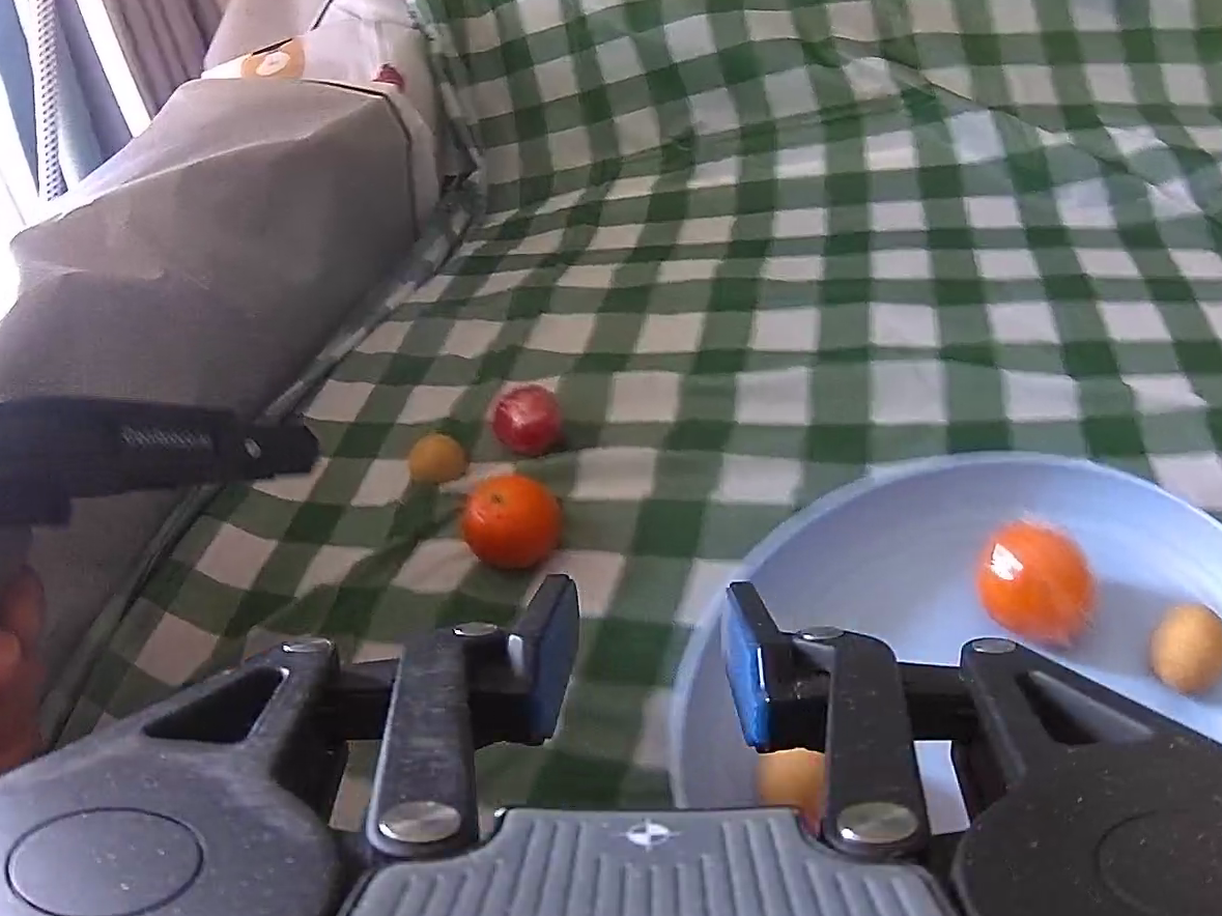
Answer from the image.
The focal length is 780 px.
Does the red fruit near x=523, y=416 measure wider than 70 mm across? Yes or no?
No
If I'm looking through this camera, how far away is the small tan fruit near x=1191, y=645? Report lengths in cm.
Estimated at 18.5 cm.
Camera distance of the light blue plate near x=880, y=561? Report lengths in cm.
Roughly 25.8 cm from the viewpoint.
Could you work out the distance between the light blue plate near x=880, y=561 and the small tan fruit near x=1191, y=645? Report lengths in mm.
Estimated: 112 mm.
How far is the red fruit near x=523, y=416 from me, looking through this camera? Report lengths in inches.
The camera is 13.8 in from the red fruit near x=523, y=416.
